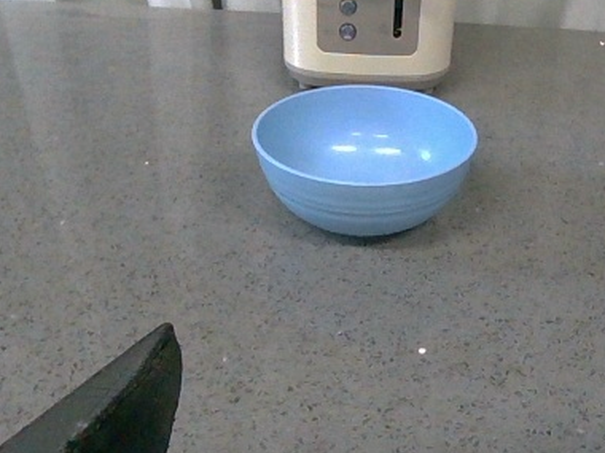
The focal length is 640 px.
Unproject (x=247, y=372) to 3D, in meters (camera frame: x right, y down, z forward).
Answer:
(-0.024, 0.067, 0.298)

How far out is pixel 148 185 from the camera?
446mm

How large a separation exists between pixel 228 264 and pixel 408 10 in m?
0.276

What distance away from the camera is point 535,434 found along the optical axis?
0.855ft

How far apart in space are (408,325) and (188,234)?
0.150m

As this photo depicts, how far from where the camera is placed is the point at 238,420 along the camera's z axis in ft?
0.905

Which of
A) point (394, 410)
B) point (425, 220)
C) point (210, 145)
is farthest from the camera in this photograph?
point (210, 145)

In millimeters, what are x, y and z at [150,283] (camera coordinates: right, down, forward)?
(-81, 31, 356)

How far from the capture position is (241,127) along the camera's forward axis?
518 millimetres

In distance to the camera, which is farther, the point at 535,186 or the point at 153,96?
the point at 153,96

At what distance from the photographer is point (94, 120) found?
0.535m

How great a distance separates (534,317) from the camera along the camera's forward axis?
0.321 meters

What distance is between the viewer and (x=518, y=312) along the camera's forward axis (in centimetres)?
32.4

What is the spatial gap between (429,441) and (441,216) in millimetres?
173

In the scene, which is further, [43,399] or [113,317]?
[113,317]

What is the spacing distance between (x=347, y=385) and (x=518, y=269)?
13.1 centimetres

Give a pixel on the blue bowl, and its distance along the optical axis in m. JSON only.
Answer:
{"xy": [366, 158], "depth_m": 0.446}

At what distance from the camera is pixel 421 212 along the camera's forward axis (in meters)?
0.358
